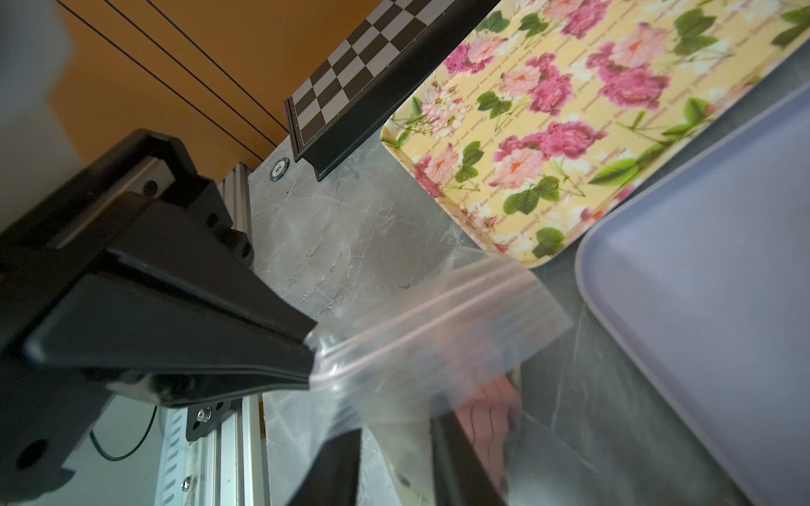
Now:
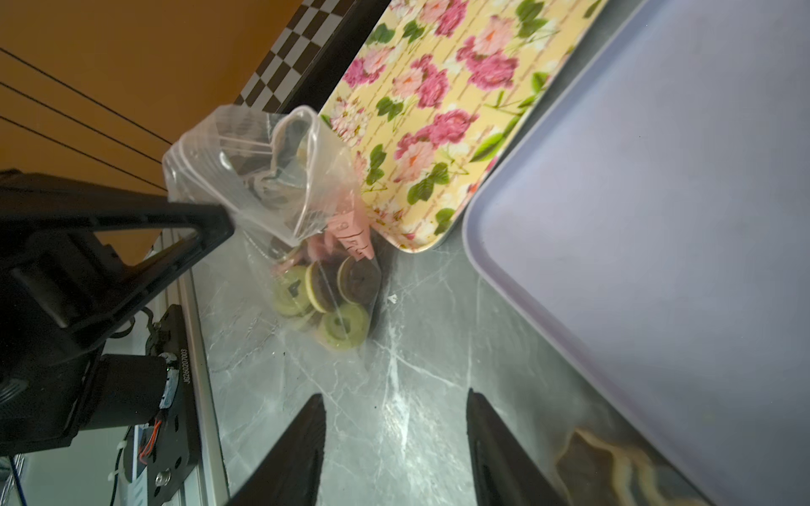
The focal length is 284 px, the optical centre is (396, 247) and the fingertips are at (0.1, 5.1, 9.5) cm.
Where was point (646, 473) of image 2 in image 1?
out of view
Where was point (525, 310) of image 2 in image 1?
[650, 369]
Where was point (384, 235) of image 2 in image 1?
[475, 240]
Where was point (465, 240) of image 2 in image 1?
[578, 271]
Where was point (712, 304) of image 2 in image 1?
out of view
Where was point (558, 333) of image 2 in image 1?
[688, 405]
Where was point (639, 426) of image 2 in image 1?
out of view
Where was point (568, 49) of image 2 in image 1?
[747, 78]
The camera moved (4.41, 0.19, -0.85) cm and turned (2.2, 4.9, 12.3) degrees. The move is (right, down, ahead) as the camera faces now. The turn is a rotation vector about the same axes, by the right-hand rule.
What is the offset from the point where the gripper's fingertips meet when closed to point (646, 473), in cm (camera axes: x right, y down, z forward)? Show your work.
Same point in image 1: out of view, so can't triangulate
Depth: about 9.9 cm
Right of the camera: about 8.8 cm
Down from the camera: about 7.4 cm
From the fingertips = (right, down, depth) - fingertips = (8.8, 7.4, 9.9) - (0.1, 5.1, 9.5) = (8.7, 2.3, 0.4) cm
If I closed now, would that point be between the fingertips? no
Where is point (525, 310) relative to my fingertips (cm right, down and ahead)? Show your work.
Same point in image 1: (650, 369)
Lens distortion: small
With the camera's turn undone = (650, 369) rotated by (-2.2, -4.9, -12.3) degrees = (632, 321)
Parallax in x = 632 - 525 = 107 px
Pixels from centre = 632 - 396 = 236 px
Depth = (focal length * move right - pixels from centre * move ahead) / parallax = (284 * 4.41 - 236 * (-0.85)) / 107 = (1252.44 - (-200.6)) / 107 = 1453.04 / 107 = 13.6 cm
Right of the camera: about 6.2 cm
Down from the camera: about 2.8 cm
From the fingertips = (right, down, depth) - fingertips = (6.2, 2.8, 13.6) - (0.1, 5.1, 9.5) = (6.1, -2.3, 4.1) cm
If I closed now, would that point be between the fingertips? no
